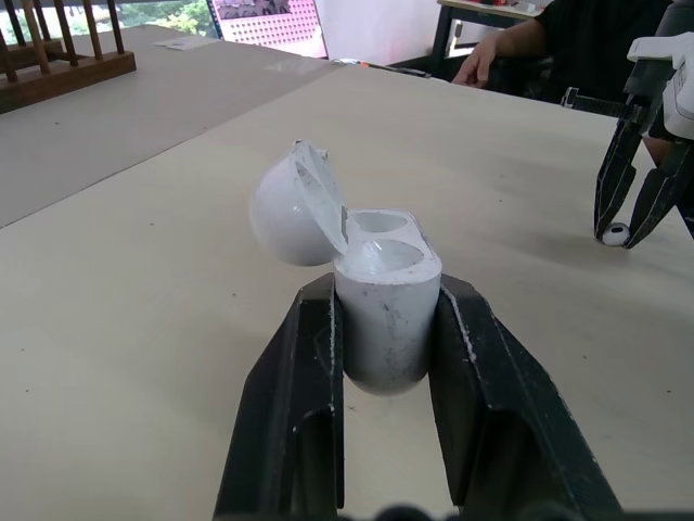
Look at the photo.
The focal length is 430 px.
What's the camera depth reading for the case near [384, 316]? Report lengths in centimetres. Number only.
7.4
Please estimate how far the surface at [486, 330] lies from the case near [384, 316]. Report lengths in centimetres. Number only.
1.7
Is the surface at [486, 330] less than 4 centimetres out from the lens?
Nope
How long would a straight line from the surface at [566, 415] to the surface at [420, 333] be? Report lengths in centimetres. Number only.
2.7
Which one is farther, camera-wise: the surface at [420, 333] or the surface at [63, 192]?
surface at [63, 192]
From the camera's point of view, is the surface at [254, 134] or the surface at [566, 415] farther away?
surface at [254, 134]
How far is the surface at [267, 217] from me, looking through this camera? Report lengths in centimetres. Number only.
7.3
